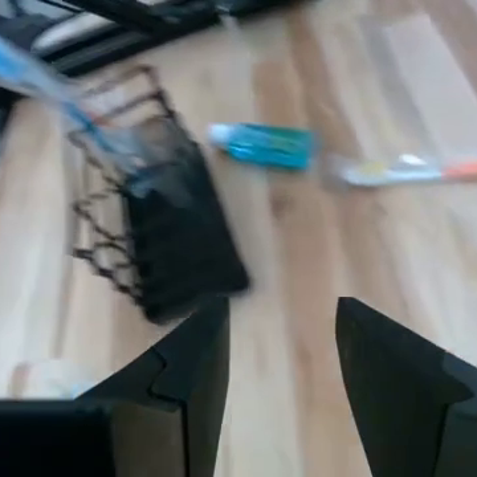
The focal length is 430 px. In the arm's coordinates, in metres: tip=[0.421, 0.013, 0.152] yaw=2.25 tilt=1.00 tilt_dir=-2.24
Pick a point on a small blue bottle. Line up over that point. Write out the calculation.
Small blue bottle: pixel (261, 145)
Where the gripper would land: (357, 432)
Gap right in the picture: about -0.043 m
Gap up in the picture: about 0.217 m
Picture right, in the arm's axes = (cos(yaw), sin(yaw)) = (cos(2.25), sin(2.25)) = (-0.628, 0.778)
Picture up, in the arm's axes = (-sin(yaw), cos(yaw)) = (-0.778, -0.628)
Move = gap right * picture right + gap up * picture up = -0.043 * (-0.628, 0.778) + 0.217 * (-0.778, -0.628) = (-0.142, -0.170) m
Goal = tip + move = (0.421, 0.013) + (-0.142, -0.170) = (0.279, -0.157) m
Distance to move = sqrt((-0.142)^2 + (-0.170)^2) = 0.222 m
Already lined up (within 0.02 m)? 0.222 >= 0.02, so no
